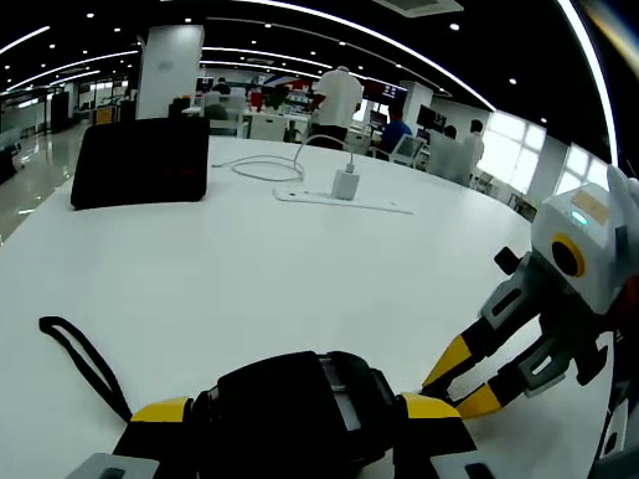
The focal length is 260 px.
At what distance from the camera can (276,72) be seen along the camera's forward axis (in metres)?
5.47

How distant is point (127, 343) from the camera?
0.14m

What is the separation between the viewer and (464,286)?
0.33m

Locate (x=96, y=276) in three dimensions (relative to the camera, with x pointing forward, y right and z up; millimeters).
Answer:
(185, -213, -27)

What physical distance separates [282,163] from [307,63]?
20.397ft

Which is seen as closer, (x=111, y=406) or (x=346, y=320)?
(x=111, y=406)

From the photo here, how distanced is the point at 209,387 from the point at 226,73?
683.7 centimetres

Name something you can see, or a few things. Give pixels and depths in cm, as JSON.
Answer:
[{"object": "case", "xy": [290, 428], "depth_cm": 5.9}]

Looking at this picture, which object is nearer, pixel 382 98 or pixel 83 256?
pixel 83 256

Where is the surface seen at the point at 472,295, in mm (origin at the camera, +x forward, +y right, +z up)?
(309, 208, -70)

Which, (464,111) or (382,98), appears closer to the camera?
(382,98)

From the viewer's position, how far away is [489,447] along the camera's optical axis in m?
0.12

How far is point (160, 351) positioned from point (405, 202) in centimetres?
57.2

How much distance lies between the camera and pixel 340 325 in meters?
0.21

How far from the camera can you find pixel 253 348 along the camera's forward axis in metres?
0.17

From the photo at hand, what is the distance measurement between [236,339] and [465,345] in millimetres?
171

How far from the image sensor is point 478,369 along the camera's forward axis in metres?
0.20

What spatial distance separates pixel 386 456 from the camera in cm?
11.8
